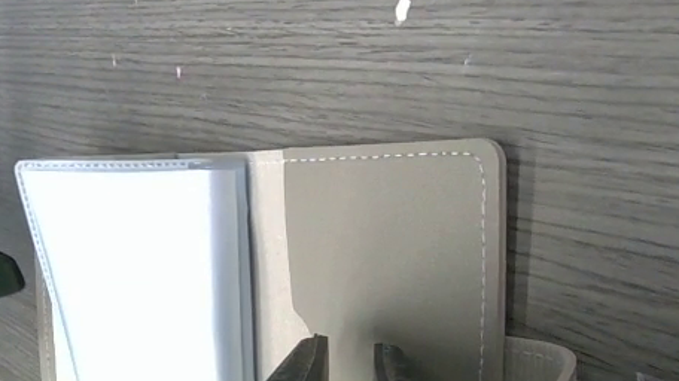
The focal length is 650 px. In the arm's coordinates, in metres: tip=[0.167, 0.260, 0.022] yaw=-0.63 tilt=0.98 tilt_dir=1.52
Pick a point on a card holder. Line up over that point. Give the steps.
Card holder: pixel (380, 256)
Where the gripper would land: (362, 354)
Gap right in the picture ≈ 0.007 m
Gap up in the picture ≈ 0.023 m
Picture right, in the arm's axes = (cos(yaw), sin(yaw)) = (cos(-0.63), sin(-0.63)) = (0.808, -0.589)
Picture up, in the arm's axes = (-sin(yaw), cos(yaw)) = (0.589, 0.808)
Move = gap right * picture right + gap up * picture up = 0.007 * (0.808, -0.589) + 0.023 * (0.589, 0.808) = (0.019, 0.014) m
Target = tip + move = (0.167, 0.260) + (0.019, 0.014) = (0.186, 0.274) m
Distance to move = sqrt(0.019^2 + 0.014^2) = 0.024 m
Lined up already (within 0.02 m)? 0.024 >= 0.02, so no
